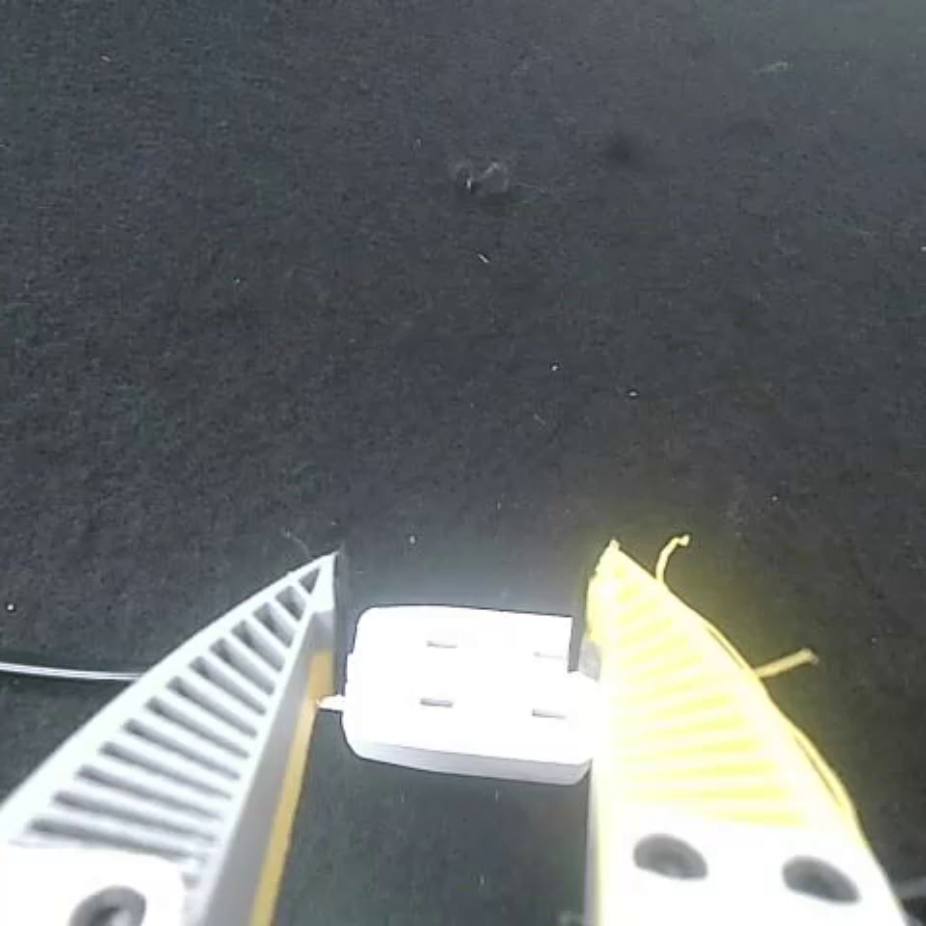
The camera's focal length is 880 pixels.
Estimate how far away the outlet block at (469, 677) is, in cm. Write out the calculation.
Actual span ≈ 3.2 cm
Endpoints: (461, 774), (475, 608)
Apparent span = √((475 - 461)² + (774 - 608)²) = 167 px
Distance from the camera = focal length · actual span / apparent span = 880 · 3.2 / 167 = 16.9 cm
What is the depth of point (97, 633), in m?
0.192
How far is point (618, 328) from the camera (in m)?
0.259
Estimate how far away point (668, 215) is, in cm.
28.9
